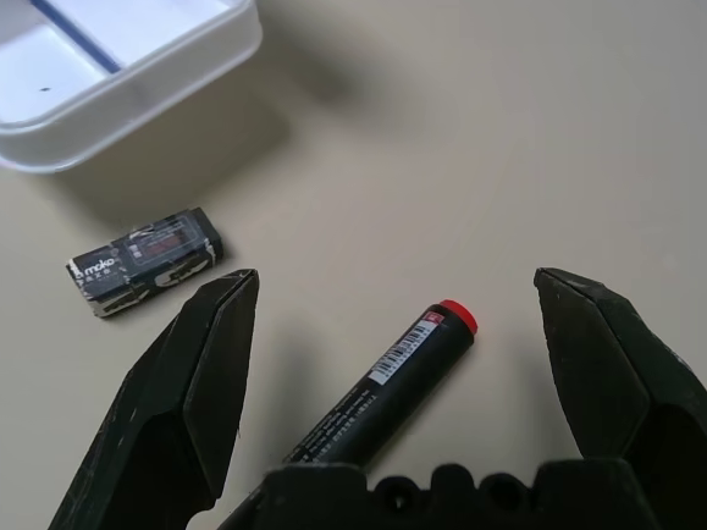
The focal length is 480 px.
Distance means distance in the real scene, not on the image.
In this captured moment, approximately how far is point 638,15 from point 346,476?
30.9 centimetres

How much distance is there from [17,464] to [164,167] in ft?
0.34

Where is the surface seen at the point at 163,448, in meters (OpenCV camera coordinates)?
(-0.030, 0.029, 0.076)

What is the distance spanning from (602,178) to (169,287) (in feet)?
0.58

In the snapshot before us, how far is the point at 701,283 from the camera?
0.18m

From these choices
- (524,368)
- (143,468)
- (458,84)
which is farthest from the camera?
(458,84)

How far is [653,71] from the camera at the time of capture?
24.2 cm

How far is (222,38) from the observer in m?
0.15

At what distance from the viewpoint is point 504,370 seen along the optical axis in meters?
0.16

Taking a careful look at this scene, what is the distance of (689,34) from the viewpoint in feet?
0.86

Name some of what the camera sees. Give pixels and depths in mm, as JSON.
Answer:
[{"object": "red marker", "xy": [381, 380], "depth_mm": 144}]

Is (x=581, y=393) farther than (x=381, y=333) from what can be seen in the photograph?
No

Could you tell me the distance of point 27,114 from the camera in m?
0.17

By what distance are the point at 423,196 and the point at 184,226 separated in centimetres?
8.7

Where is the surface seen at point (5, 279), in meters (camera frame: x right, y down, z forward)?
(-0.108, 0.004, 0.149)

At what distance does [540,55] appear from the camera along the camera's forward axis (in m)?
0.23

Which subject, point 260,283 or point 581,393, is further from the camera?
point 260,283

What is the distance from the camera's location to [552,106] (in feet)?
0.71
